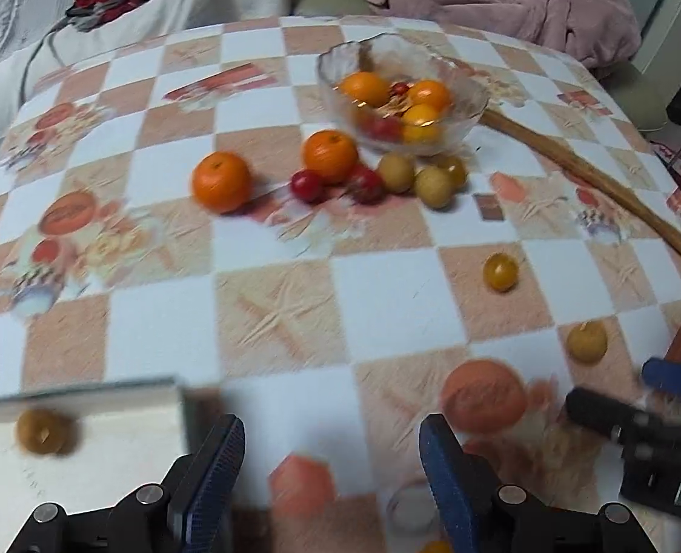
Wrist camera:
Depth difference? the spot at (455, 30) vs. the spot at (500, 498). 331 millimeters
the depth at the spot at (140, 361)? 173 millimeters
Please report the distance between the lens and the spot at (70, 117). 280 millimeters
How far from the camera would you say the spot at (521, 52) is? 404 millimeters
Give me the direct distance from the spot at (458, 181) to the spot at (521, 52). 343 millimeters
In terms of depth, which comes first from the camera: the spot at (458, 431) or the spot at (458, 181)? the spot at (458, 431)
